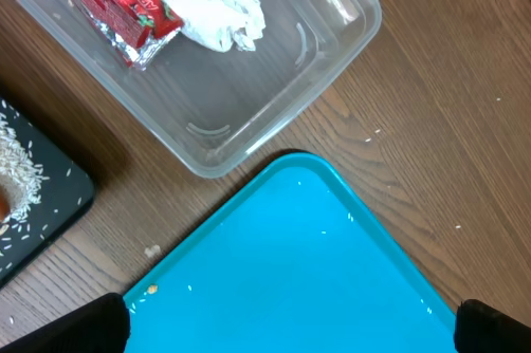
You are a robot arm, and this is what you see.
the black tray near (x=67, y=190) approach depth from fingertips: 7.8in
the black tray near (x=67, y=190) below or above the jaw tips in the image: above
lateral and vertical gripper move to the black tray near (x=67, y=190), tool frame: left by 7.8in, down by 2.3in
